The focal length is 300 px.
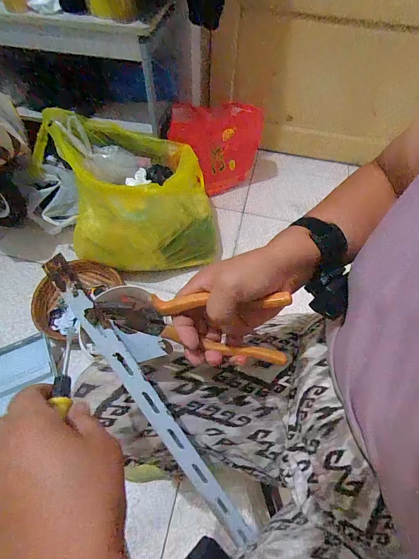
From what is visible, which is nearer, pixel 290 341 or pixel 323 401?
pixel 323 401

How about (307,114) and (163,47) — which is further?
(307,114)

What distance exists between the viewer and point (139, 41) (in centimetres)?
73.2

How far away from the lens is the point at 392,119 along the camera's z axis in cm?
118.9

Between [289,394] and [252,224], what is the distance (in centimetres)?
82.4

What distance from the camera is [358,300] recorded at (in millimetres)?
265

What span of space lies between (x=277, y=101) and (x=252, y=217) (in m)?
0.416

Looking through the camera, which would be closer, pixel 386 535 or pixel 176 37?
pixel 386 535

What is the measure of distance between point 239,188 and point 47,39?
2.445 ft

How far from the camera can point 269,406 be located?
362 millimetres

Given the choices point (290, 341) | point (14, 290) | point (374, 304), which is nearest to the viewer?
point (374, 304)

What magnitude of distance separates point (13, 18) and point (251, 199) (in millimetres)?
871

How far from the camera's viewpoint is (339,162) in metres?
1.309

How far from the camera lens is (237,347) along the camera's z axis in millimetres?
296

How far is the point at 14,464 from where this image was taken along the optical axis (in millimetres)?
160

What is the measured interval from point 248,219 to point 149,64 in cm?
57.2

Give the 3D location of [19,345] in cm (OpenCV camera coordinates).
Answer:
(-49.0, 17.1, 76.4)

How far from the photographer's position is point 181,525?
653mm

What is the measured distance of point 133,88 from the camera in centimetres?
91.5

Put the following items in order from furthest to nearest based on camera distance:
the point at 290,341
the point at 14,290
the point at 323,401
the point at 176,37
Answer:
the point at 14,290 → the point at 176,37 → the point at 290,341 → the point at 323,401

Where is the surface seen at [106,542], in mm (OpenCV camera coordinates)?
(-50, 129, 145)

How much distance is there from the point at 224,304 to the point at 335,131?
1.282m

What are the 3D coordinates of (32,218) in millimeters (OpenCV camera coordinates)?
(-610, -210, 1017)
